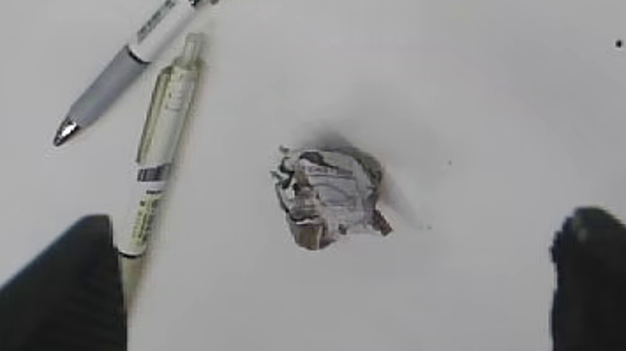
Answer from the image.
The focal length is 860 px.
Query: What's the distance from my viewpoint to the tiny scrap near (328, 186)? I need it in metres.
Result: 0.307 m
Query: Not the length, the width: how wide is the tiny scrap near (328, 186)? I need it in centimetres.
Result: 3.8 cm
